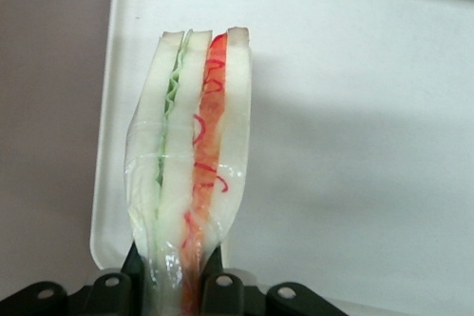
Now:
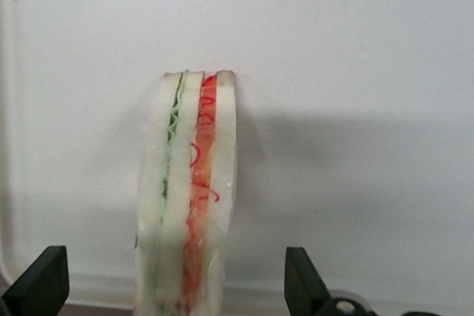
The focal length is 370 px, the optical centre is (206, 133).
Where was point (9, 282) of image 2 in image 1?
[97, 265]
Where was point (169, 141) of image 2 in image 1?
moved
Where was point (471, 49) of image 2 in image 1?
out of view
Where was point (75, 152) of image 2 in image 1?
hidden
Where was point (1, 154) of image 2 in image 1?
[105, 152]
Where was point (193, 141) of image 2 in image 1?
moved
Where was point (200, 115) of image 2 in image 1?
moved
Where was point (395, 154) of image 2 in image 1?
[466, 192]
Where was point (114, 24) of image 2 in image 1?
hidden
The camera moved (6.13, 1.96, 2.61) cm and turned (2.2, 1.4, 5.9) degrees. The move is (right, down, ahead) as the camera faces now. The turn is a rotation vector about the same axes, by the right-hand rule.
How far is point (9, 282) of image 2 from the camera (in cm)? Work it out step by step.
Same point in image 1: (97, 265)
Lens distortion: small
Without the rotation = (97, 265) rotated by (-2.2, -1.4, -5.9) degrees = (101, 294)
Shift in x = 101 - 9 = 92 px
Pixels from centre = 101 - 206 = -105 px
Depth = (focal length * move right - pixels from centre * move ahead) / shift = (370 * 6.13 - (-105) * 2.61) / 92 = (2268.1 - (-274.05)) / 92 = 2542.15 / 92 = 27.6 cm
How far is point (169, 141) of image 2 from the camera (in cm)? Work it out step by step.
Same point in image 1: it moved, so can't triangulate
Depth by eye ~ 18.1 cm
